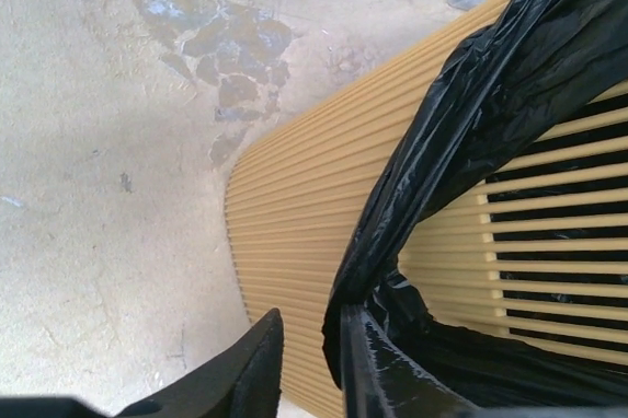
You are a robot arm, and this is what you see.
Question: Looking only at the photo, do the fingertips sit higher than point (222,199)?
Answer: No

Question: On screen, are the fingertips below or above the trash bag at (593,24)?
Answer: Below

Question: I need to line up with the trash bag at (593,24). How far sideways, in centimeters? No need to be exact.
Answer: Right by 7 centimeters

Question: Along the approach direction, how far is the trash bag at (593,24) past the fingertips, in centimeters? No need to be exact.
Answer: Around 3 centimeters

